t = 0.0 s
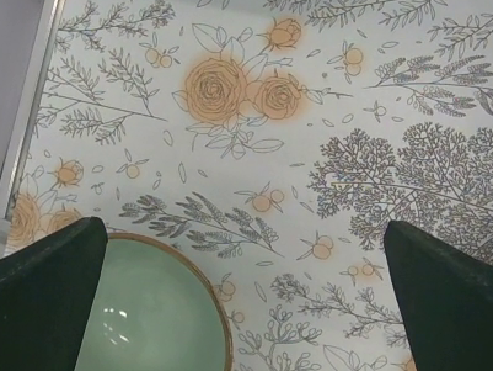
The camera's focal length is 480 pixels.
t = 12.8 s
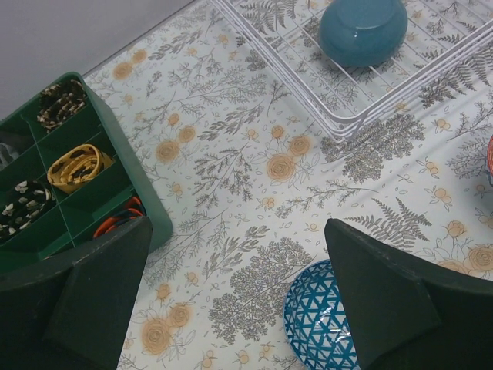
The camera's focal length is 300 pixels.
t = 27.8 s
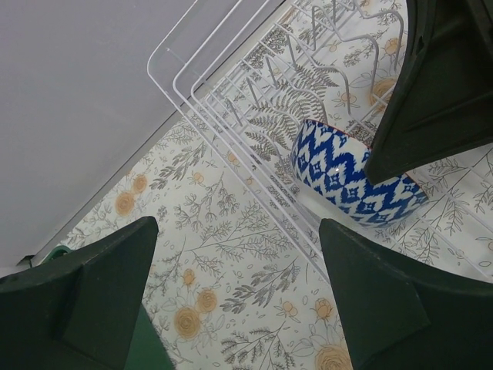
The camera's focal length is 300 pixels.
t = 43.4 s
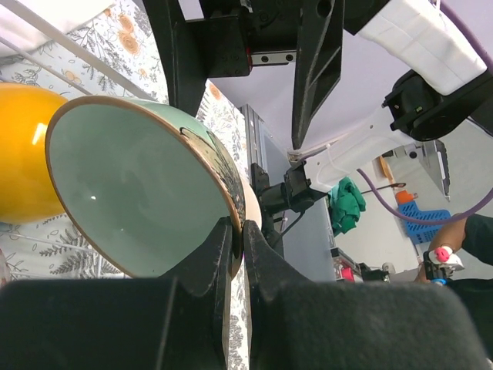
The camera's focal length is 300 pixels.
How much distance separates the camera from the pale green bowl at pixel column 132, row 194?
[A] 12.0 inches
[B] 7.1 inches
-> [B] 7.1 inches
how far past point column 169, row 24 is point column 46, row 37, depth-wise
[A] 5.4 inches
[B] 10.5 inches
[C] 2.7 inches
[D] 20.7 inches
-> [A] 5.4 inches
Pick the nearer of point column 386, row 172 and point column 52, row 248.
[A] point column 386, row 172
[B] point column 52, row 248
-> [B] point column 52, row 248
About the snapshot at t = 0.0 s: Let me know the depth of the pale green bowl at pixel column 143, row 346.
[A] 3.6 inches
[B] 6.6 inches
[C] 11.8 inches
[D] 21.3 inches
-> [C] 11.8 inches
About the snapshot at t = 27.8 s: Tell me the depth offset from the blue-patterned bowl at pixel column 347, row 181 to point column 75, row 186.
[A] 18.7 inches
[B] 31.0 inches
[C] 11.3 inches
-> [C] 11.3 inches
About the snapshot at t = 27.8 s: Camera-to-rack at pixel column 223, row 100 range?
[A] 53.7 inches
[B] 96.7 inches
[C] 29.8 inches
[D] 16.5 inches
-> [D] 16.5 inches
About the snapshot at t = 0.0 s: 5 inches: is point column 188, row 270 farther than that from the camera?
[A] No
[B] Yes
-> [B] Yes
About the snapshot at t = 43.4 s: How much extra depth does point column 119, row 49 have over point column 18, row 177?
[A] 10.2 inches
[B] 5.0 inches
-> [A] 10.2 inches
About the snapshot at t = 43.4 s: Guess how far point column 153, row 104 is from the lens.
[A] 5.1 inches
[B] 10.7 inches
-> [A] 5.1 inches
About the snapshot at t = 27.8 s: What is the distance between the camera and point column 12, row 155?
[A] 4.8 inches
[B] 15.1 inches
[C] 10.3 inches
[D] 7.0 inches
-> [B] 15.1 inches
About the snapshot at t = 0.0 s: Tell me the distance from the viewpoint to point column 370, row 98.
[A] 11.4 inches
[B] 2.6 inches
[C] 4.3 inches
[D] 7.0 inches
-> [A] 11.4 inches
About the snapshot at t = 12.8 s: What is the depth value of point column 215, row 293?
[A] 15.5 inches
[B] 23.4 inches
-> [A] 15.5 inches
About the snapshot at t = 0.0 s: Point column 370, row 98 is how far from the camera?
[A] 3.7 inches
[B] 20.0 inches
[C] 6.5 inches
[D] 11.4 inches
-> [D] 11.4 inches
